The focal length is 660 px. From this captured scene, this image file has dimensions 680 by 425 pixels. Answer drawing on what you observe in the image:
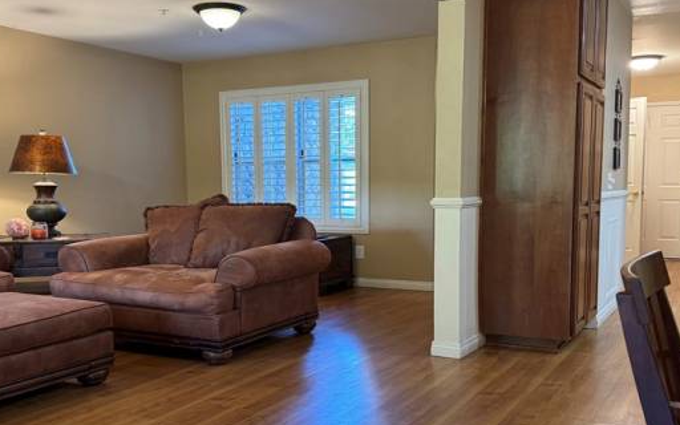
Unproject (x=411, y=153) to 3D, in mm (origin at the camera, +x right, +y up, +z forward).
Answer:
(643, 536, 6096)

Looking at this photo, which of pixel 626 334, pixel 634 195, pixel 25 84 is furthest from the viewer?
pixel 634 195

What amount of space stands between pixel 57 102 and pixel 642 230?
711cm

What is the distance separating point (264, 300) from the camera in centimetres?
393

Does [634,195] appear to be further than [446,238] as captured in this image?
Yes

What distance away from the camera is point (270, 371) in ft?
11.5

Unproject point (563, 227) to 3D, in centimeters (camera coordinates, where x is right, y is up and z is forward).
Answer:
(127, -9, 382)

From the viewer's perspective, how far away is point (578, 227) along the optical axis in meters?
3.89

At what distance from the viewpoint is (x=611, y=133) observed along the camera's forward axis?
4.81 metres

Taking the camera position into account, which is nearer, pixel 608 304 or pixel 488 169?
pixel 488 169

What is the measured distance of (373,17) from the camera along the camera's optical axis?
520 centimetres

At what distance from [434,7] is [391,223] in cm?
210

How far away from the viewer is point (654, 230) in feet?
28.2

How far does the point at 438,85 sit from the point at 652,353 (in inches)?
107

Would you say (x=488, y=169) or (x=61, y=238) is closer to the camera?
(x=488, y=169)

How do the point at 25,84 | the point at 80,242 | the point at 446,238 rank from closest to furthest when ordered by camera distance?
1. the point at 446,238
2. the point at 80,242
3. the point at 25,84

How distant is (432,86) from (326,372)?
327cm

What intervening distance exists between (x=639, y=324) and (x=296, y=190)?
5486 millimetres

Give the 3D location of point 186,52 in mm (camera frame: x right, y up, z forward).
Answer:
(-1495, 1553, 6422)

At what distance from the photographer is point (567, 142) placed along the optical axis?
380 centimetres

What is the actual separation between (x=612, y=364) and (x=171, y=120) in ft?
16.3

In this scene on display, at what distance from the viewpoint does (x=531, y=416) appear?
283 centimetres

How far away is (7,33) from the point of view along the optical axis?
5.22 m
